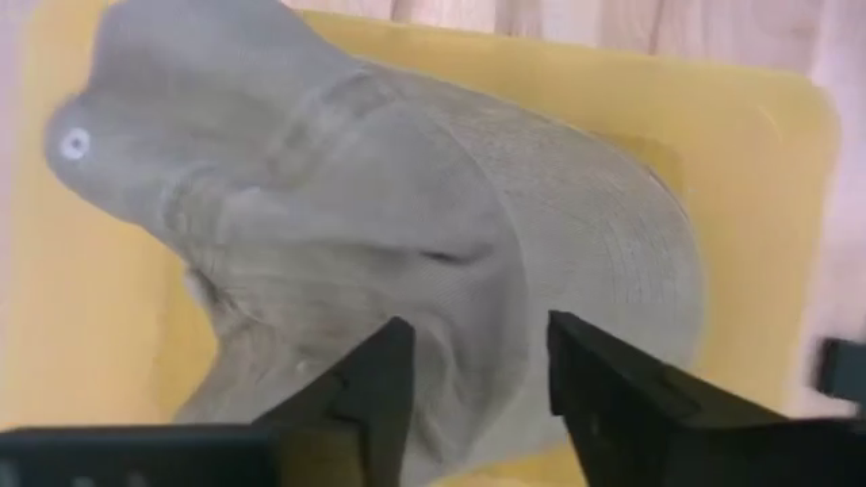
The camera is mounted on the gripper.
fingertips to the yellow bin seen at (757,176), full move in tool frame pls 5.4 inches right, then 0.7 inches up, then 4.0 inches forward.
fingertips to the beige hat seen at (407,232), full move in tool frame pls 0.7 inches left, then 0.6 inches up, then 1.0 inches forward.
